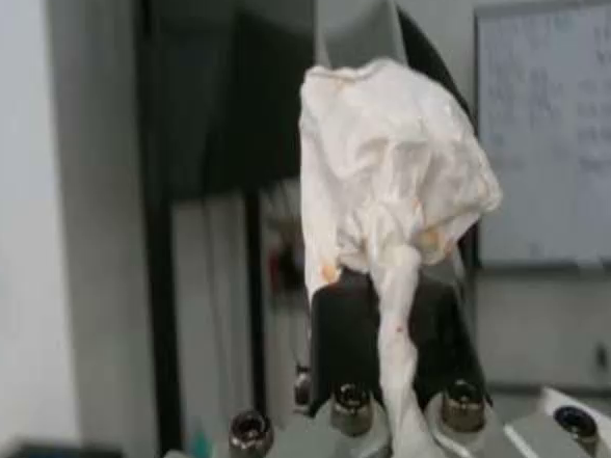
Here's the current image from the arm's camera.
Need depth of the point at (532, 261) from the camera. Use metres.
That's 2.5 meters.
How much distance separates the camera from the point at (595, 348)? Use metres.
Looks like 2.7 meters.
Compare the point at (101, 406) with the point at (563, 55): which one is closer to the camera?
Pretty sure it's the point at (101, 406).
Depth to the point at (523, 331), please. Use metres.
Its depth is about 2.8 meters.
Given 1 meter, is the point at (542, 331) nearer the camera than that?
no
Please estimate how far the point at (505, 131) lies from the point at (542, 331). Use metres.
Roughly 0.9 meters.
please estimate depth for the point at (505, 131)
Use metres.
It's about 2.5 meters away.
